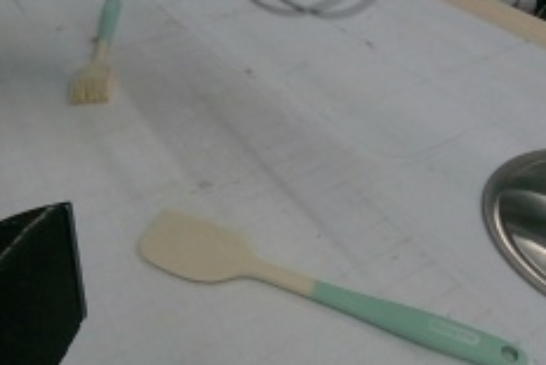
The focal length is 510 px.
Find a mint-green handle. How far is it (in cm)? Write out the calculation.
Pixel: (445, 335)
Edge pixels: (314, 292), (526, 362)
Apparent span = √((526 − 314)² + (362 − 292)²) = 223 px
True span ≈ 10.3 cm
Depth = focal length × true span / apparent span = 510 × 10.3 / 223 = 23.6 cm
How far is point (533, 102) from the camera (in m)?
0.396
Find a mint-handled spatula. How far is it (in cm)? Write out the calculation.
Pixel: (189, 246)
Edge pixels: (144, 233), (522, 351)
Apparent span = √((522 − 144)² + (351 − 233)²) = 396 px
True span ≈ 20.7 cm
Depth = focal length × true span / apparent span = 510 × 20.7 / 396 = 26.7 cm
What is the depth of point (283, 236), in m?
0.299
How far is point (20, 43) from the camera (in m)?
0.483
